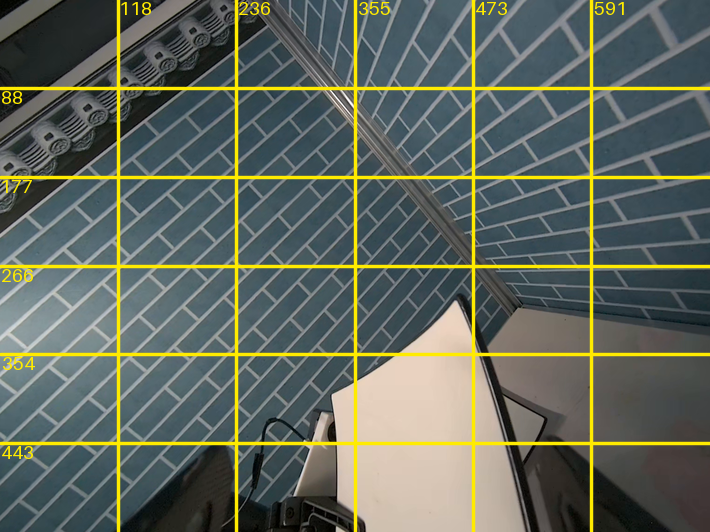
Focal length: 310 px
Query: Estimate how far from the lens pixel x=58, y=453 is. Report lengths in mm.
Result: 607 mm
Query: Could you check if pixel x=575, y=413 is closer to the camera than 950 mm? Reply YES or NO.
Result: YES
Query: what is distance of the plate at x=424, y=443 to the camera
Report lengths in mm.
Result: 173 mm
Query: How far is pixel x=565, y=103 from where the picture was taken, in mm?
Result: 360 mm
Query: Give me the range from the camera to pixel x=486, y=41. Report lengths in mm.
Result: 387 mm
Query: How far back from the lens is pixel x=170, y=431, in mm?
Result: 642 mm
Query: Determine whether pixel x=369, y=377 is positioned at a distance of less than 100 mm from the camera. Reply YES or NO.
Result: NO
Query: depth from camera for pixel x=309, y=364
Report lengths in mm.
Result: 701 mm
